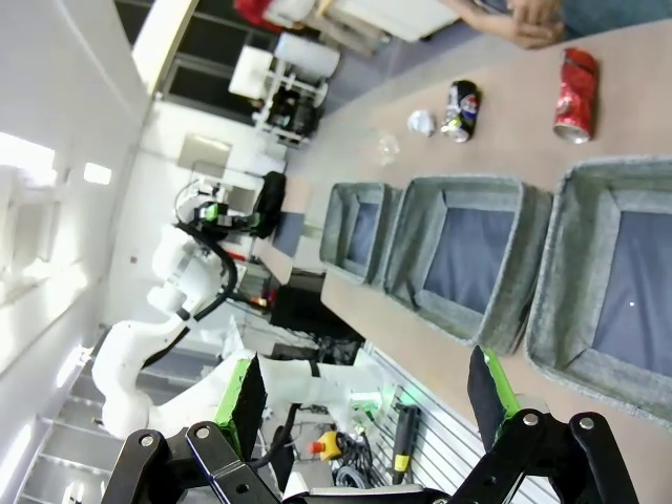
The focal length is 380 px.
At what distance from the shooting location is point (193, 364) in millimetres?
4995

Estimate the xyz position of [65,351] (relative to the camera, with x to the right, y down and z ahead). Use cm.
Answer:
(-296.6, 98.1, 346.1)

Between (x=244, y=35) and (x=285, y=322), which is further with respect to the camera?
(x=244, y=35)

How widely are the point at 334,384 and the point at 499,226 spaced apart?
595 mm

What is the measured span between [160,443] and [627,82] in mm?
567

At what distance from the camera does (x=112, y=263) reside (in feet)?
16.94

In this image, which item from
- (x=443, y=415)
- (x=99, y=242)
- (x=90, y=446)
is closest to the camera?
(x=443, y=415)

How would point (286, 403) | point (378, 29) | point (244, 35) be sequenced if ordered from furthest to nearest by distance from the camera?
point (244, 35) > point (378, 29) > point (286, 403)

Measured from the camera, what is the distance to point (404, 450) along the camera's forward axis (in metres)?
0.80

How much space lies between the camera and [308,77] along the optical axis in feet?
15.85

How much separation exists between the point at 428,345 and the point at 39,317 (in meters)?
3.44

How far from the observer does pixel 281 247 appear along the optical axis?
86.24 inches

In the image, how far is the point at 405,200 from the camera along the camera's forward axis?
67.1 cm

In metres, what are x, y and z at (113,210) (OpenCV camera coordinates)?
(-3.078, -0.729, 4.767)

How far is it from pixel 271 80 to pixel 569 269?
5.11 m

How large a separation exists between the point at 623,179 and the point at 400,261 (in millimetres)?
426

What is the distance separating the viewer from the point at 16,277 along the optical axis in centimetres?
210.8

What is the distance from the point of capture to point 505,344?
453 millimetres

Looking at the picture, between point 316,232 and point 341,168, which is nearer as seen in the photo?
point 316,232

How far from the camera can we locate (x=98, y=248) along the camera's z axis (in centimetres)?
435.4

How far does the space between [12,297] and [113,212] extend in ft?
9.72

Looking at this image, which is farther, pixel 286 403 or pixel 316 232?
pixel 316 232

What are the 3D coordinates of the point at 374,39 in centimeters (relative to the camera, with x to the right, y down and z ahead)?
(40.2, -221.0, 336.6)
